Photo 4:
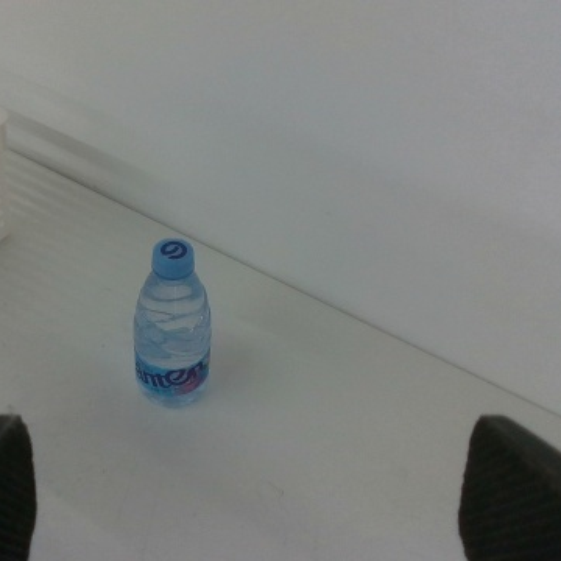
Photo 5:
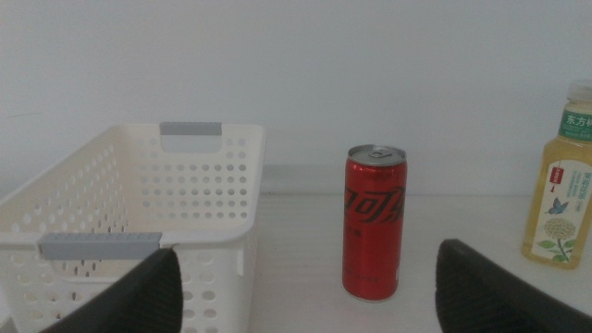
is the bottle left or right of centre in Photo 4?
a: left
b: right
a
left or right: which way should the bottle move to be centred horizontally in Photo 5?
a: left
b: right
a
